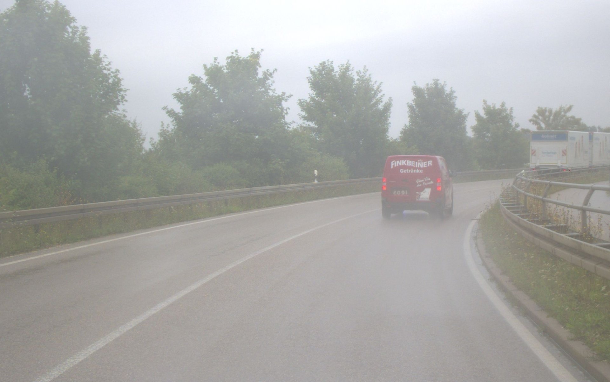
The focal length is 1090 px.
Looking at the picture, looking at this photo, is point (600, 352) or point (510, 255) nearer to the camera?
point (600, 352)

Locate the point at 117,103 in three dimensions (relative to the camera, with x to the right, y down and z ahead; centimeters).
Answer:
(-547, -245, 3217)

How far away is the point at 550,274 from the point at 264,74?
3834cm

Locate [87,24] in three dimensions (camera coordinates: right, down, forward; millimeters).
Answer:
(-6450, -4841, 32607)

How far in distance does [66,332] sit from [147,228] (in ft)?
55.8

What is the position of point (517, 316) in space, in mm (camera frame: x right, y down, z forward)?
(2301, 1378, 11660)

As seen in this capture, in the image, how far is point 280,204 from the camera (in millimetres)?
41276

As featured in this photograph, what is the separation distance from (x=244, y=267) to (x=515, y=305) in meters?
5.51

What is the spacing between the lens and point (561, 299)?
11.3 meters

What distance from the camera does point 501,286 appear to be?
47.3ft

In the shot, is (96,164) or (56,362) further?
(96,164)

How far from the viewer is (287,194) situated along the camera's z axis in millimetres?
44968

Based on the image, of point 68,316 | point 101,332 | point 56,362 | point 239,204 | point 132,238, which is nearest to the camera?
point 56,362

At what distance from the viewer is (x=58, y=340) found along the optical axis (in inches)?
379

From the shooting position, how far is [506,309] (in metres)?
12.0

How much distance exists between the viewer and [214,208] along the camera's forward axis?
116 ft

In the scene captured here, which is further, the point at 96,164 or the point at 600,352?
the point at 96,164

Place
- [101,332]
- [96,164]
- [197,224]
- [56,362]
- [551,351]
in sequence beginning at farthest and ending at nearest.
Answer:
[96,164]
[197,224]
[101,332]
[551,351]
[56,362]

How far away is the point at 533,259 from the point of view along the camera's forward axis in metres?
15.7

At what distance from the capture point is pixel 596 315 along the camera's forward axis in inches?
398

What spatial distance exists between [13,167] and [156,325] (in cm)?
1965

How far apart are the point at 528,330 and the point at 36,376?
16.0 feet

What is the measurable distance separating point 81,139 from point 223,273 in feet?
54.3
